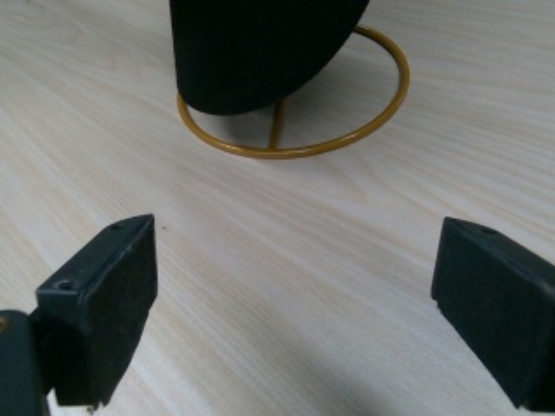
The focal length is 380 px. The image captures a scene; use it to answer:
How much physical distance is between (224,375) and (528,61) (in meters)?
0.26

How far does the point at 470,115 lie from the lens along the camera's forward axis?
22.3 centimetres

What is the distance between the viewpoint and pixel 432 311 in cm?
15.6

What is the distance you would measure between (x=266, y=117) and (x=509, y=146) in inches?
5.42

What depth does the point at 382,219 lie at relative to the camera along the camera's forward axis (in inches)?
7.33

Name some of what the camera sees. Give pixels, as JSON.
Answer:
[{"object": "ring", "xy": [293, 146]}]

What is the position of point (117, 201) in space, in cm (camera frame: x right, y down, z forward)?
(-9.3, -0.4, 21.3)

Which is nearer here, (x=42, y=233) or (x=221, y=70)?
(x=221, y=70)

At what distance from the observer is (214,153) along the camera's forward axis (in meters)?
0.23

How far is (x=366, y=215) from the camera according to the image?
188 mm

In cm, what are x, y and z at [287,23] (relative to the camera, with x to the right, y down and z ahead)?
(0.3, -7.0, 14.3)

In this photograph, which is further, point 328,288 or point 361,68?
point 361,68

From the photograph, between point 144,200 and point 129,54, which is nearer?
point 144,200

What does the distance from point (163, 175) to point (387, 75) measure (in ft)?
0.53

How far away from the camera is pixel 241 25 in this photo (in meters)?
0.15

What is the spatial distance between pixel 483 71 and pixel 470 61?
1.3cm

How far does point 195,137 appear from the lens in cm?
23.9

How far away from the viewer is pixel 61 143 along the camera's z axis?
25.4 cm
